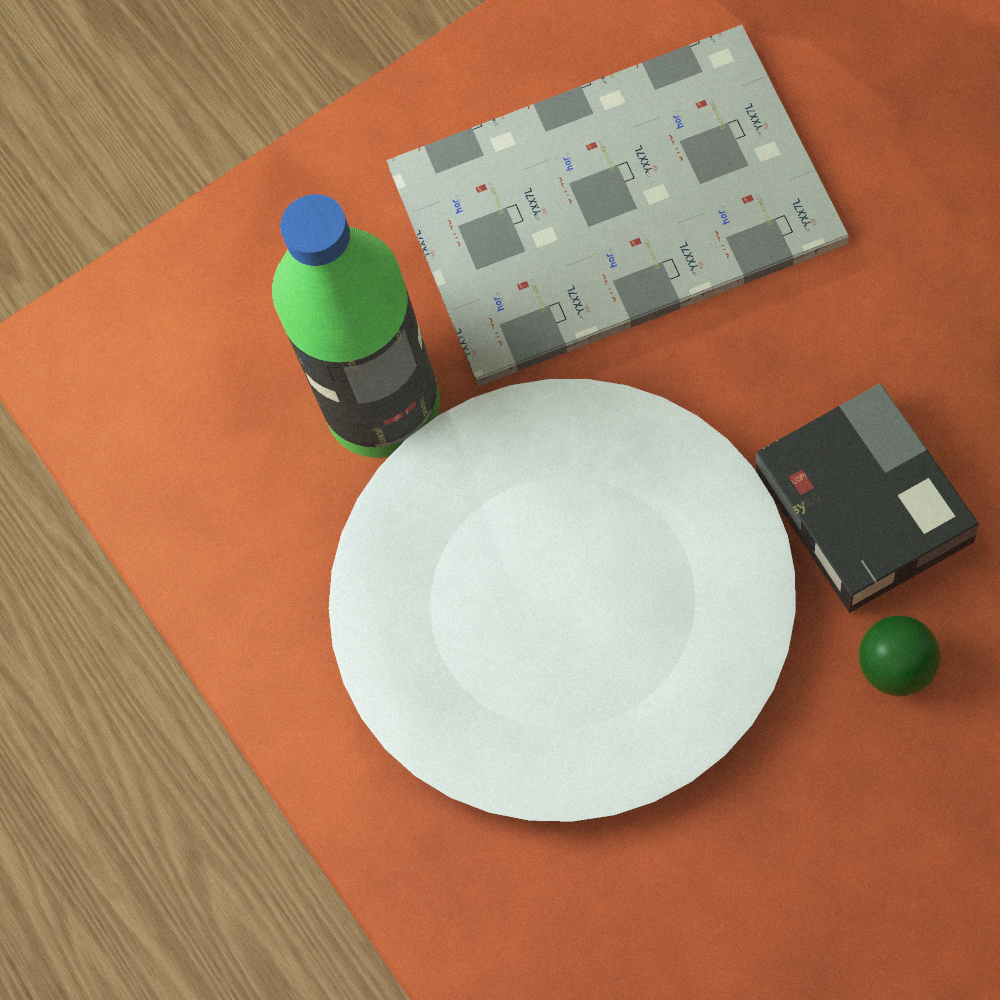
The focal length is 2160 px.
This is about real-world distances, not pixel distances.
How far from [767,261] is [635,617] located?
212 mm

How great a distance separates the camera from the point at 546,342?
1.157 meters

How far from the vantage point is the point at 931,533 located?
3.526 feet

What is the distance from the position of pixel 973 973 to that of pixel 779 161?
1.463 feet

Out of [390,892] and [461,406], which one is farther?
[461,406]

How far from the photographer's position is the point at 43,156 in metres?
2.231

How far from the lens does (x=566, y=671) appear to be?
3.586 feet

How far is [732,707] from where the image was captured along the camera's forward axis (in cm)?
106.6

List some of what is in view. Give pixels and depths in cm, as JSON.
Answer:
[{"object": "book", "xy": [614, 204], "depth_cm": 118.3}, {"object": "plate", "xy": [562, 600], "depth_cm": 110.7}]

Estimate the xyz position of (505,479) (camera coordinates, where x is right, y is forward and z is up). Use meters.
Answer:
(0.003, 1.134, 0.011)

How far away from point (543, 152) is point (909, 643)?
352mm

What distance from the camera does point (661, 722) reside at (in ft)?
3.519

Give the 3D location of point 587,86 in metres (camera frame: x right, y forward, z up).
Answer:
(0.049, 1.213, 0.233)

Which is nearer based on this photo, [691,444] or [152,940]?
[691,444]

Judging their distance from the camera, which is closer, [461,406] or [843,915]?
[843,915]

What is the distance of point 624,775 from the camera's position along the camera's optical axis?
1.060 metres

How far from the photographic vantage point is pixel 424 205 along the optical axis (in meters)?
1.196

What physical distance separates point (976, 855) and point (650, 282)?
347 mm
